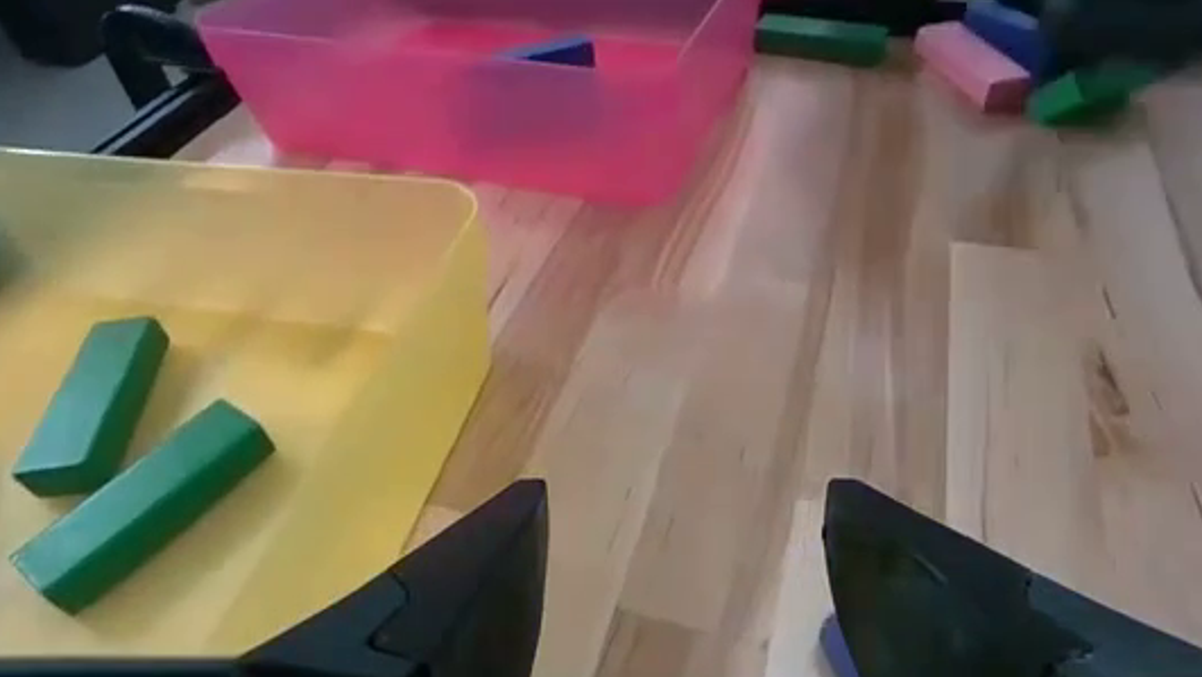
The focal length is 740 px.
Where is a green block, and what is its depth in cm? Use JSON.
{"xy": [82, 555], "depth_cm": 21.3}
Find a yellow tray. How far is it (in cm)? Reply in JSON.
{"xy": [302, 270], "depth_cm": 28.3}
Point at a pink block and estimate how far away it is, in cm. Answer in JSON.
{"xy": [981, 73], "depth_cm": 37.1}
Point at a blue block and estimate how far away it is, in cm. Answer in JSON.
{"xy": [1001, 23], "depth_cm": 39.2}
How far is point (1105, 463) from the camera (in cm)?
22.8
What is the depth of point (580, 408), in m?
0.260
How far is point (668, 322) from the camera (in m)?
0.287
